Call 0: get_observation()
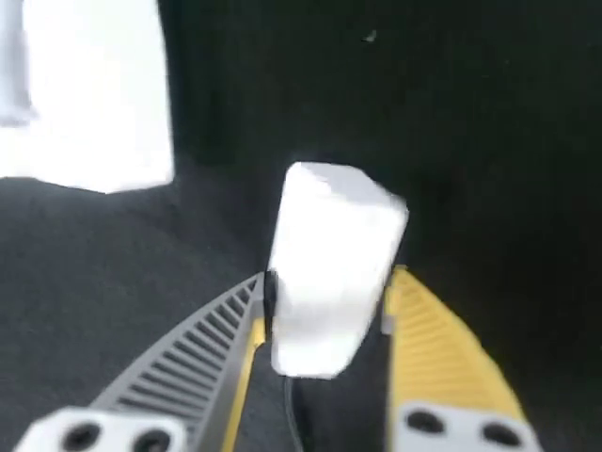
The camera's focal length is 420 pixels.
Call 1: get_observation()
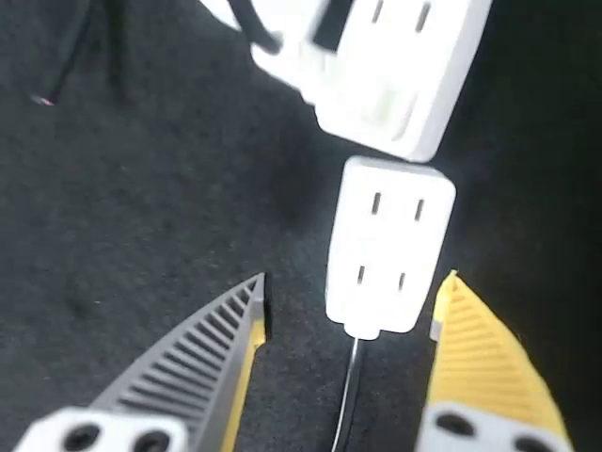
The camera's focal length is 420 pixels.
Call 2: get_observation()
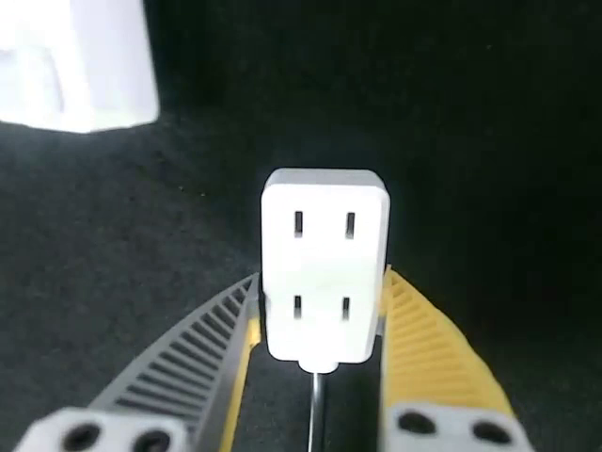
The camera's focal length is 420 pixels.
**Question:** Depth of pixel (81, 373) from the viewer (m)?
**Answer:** 0.143 metres

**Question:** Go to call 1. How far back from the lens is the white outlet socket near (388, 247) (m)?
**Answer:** 0.115 metres

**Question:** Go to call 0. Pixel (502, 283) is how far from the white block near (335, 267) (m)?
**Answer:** 0.049 metres

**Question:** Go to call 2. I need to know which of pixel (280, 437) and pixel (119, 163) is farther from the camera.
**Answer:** pixel (280, 437)

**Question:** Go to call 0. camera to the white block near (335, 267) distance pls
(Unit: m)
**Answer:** 0.108 metres

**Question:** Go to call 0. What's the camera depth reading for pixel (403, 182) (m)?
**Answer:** 0.111 metres

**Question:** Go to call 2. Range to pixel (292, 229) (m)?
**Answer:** 0.103 metres

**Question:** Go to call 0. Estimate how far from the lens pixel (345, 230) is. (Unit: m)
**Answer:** 0.103 metres

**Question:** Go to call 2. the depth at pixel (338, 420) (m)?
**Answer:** 0.149 metres

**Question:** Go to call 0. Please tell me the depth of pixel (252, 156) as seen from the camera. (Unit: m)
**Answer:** 0.110 metres

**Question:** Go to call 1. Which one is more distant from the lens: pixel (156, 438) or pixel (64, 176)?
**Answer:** pixel (64, 176)

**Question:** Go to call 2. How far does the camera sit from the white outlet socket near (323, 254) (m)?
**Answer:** 0.106 metres

